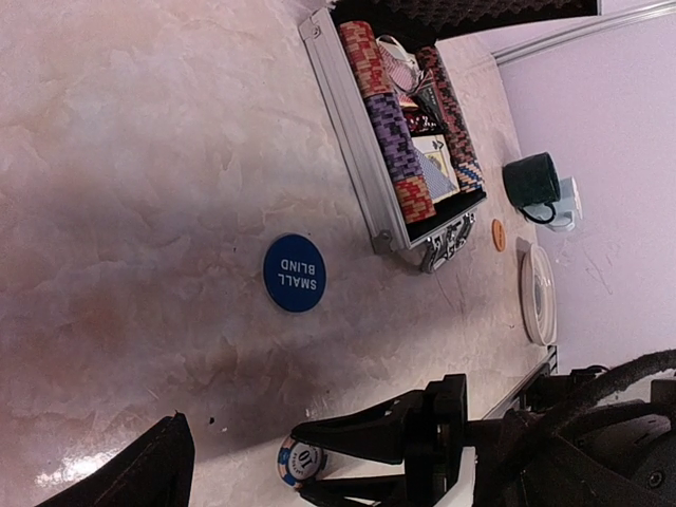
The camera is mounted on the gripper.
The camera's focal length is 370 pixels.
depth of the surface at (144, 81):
17 centimetres.
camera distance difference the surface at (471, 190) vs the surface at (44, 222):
25 centimetres.
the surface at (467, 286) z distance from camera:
42 centimetres.
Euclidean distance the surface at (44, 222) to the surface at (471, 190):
38 centimetres.
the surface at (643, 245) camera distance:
61 centimetres.
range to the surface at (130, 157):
17 centimetres.
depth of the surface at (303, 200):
25 centimetres.
